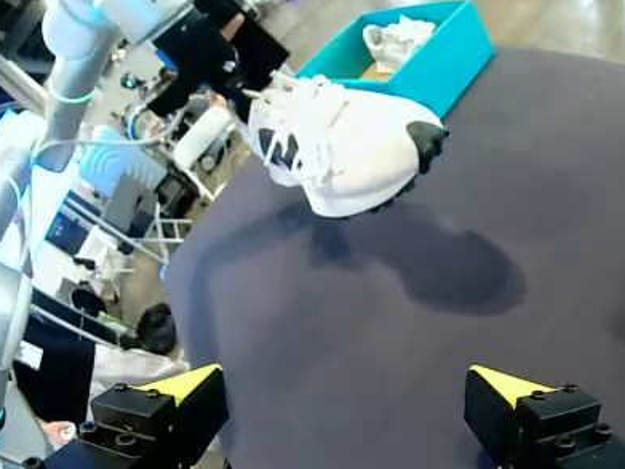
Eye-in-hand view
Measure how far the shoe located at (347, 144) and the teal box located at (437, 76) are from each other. ~0.400 metres
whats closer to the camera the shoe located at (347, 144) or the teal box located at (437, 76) The shoe
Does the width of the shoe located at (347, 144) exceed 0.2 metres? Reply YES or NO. NO
